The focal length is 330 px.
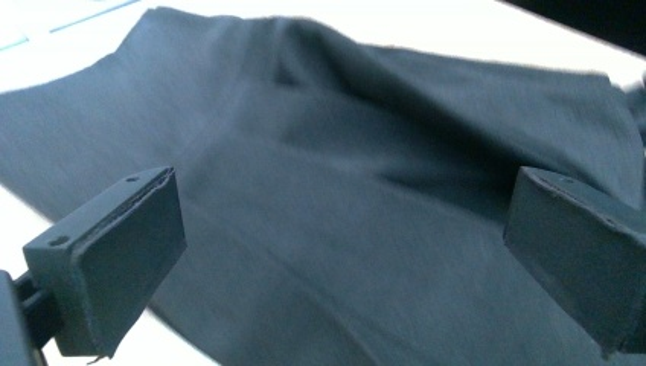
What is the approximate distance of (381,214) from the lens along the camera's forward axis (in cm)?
21.8

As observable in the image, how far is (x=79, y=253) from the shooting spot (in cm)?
5.8

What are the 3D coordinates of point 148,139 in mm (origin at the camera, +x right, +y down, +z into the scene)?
(-126, -31, 237)

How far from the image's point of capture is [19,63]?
0.272m

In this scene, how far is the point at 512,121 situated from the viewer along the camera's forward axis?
254 mm

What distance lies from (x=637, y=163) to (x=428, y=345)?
0.208 metres

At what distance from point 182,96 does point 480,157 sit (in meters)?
0.233

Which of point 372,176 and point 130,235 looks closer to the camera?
point 130,235

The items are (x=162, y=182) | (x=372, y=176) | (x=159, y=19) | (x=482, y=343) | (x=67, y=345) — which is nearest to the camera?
(x=67, y=345)

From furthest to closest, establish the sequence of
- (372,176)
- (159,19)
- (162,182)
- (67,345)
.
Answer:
(159,19)
(372,176)
(162,182)
(67,345)

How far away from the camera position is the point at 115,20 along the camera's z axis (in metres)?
0.311

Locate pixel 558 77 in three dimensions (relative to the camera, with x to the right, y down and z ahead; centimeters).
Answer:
(20.4, -9.2, 28.4)

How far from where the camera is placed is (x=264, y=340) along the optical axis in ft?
0.577

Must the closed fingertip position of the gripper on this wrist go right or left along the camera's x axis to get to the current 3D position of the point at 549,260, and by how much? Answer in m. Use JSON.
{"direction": "right", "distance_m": 0.044}

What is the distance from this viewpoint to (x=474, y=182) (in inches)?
9.38

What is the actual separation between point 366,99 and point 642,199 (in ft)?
0.667

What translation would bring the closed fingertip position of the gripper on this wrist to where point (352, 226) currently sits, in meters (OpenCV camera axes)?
(0.009, 0.026, 0.101)

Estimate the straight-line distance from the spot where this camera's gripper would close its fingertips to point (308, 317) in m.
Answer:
0.102

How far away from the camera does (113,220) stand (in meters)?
0.068

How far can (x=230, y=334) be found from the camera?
0.578 ft

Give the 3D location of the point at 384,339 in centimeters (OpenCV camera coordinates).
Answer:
(3.3, 8.3, 17.6)

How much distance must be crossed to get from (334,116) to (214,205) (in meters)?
0.110

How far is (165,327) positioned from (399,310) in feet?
0.421

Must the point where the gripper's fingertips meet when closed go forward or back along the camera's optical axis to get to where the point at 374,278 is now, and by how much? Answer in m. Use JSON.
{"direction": "forward", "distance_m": 0.084}

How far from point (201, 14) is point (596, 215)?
13.92 inches

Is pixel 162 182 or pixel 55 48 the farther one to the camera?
pixel 55 48

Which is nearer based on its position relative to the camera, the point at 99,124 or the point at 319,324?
the point at 319,324
